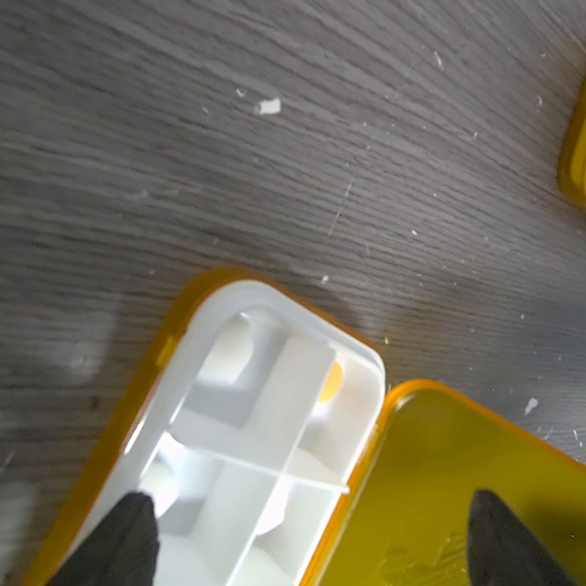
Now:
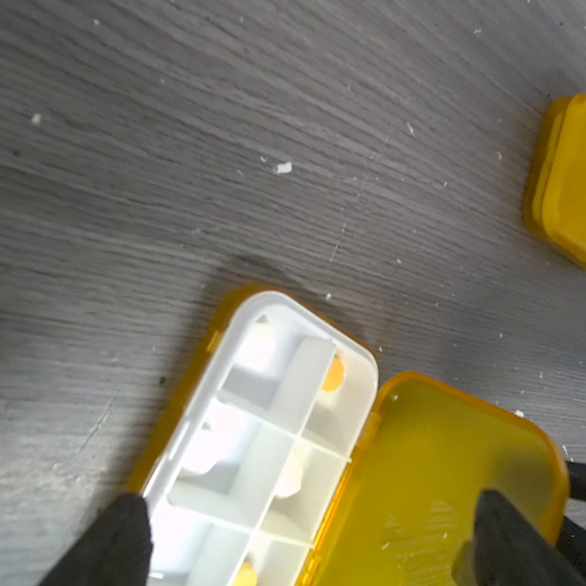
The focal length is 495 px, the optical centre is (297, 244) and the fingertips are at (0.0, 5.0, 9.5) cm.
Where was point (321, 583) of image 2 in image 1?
out of view
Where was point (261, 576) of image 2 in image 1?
out of view
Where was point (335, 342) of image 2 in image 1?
[331, 343]
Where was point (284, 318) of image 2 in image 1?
[264, 312]
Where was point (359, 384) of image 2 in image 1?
[361, 392]
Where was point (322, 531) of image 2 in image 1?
[308, 572]
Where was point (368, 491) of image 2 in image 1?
[366, 513]
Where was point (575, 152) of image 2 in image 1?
out of view
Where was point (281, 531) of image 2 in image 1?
[257, 584]
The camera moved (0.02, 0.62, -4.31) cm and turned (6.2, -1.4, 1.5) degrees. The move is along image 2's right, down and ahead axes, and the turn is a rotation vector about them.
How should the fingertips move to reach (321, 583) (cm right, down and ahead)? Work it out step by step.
In image 1: out of view, so can't triangulate
Estimated depth: about 16.1 cm
Right of the camera: about 0.8 cm
Down from the camera: about 10.3 cm
From the fingertips = (right, down, depth) - fingertips = (0.8, 10.3, 16.1) - (0.0, 5.0, 9.5) = (0.8, 5.3, 6.6) cm
Would the fingertips close on that exact spot? no
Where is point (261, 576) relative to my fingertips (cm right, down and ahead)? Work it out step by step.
In image 1: out of view, so can't triangulate
Estimated depth: about 15.9 cm
Right of the camera: about -1.2 cm
Down from the camera: about 10.0 cm
From the fingertips = (right, down, depth) - fingertips = (-1.2, 10.0, 15.9) - (0.0, 5.0, 9.5) = (-1.2, 5.0, 6.4) cm
Would the fingertips close on that exact spot? no
